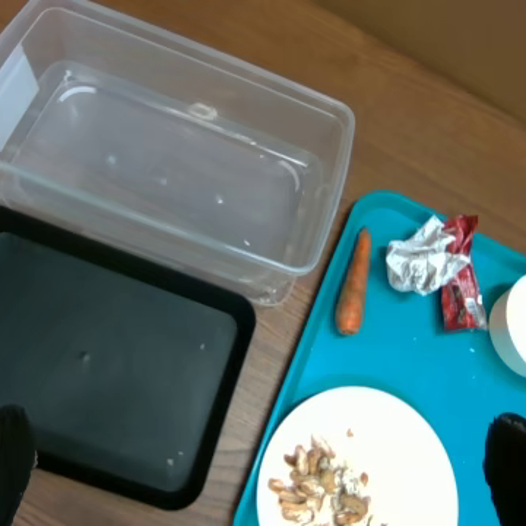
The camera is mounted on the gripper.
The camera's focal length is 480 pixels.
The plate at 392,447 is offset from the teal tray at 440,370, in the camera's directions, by 2.5 inches left, 2.5 inches down and 1.8 inches back.
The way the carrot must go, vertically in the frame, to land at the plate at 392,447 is down.
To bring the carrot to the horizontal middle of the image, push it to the left.
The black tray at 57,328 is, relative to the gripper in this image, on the left.
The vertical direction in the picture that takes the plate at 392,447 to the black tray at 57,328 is up.
